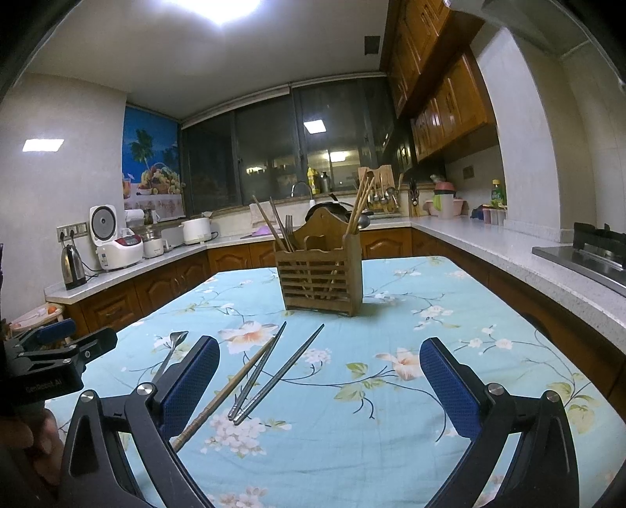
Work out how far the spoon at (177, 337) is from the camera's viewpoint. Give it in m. 0.364
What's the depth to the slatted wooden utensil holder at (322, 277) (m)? 0.410
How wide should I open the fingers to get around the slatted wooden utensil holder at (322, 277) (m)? 0.155
